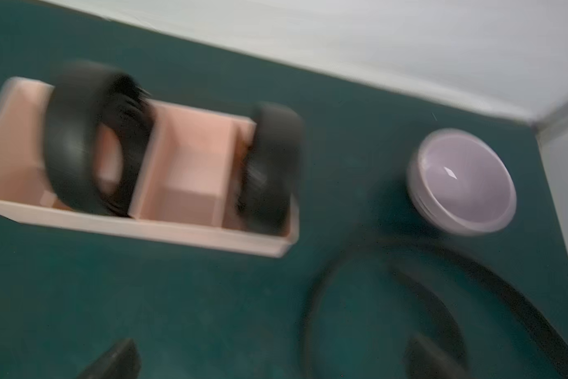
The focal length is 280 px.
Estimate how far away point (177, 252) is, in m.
0.316
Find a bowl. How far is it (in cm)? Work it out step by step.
Pixel: (464, 183)
Edge pixels: (434, 226), (490, 147)
Size in pixels = sqrt((490 - 434)**2 + (226 - 147)**2) = 97 px
Actual size ~ 12.6 cm
Distance from the camera = focal length * actual size / size in pixels = 280 * 12.6 / 97 = 36.4 cm
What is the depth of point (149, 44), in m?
0.429
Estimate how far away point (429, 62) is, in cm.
41.3
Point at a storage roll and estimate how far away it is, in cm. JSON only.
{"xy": [70, 145], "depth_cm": 19.7}
